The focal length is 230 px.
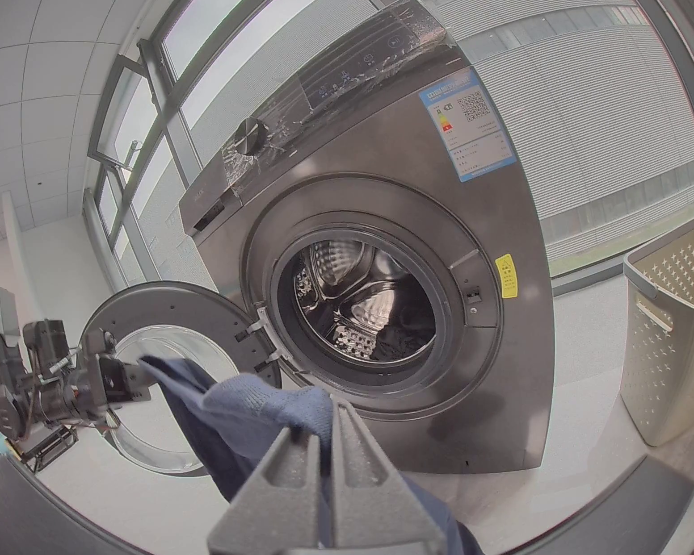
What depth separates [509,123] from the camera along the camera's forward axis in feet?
0.628

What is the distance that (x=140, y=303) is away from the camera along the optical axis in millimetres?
331

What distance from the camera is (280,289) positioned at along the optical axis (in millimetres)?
422

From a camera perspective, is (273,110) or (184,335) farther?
(184,335)

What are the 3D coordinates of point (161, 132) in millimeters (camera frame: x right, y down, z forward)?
(-1449, -1175, 1297)

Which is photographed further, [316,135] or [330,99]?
[316,135]

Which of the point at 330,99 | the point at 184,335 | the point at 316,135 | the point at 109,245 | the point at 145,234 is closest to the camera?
the point at 330,99

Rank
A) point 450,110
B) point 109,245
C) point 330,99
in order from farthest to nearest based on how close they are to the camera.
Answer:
1. point 109,245
2. point 330,99
3. point 450,110

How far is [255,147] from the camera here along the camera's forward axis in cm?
29.5

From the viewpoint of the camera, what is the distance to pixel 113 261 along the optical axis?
7.900 ft

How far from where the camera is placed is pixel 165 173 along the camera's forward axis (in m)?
1.470

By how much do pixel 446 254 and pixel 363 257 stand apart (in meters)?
0.360

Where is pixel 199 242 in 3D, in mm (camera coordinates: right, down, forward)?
(-325, -79, 451)

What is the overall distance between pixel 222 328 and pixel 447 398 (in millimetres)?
427

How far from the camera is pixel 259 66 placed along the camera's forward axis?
37.14 inches

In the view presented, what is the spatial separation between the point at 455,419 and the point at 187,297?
1.764ft

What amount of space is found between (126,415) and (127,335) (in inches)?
6.91

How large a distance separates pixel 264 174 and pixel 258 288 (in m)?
0.222

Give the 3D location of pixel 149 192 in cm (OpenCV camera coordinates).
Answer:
(-186.5, -82.3, 166.2)

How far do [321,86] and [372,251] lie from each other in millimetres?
421

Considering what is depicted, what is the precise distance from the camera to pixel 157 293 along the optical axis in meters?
0.348

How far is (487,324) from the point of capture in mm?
284

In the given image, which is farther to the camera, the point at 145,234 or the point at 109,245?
the point at 109,245
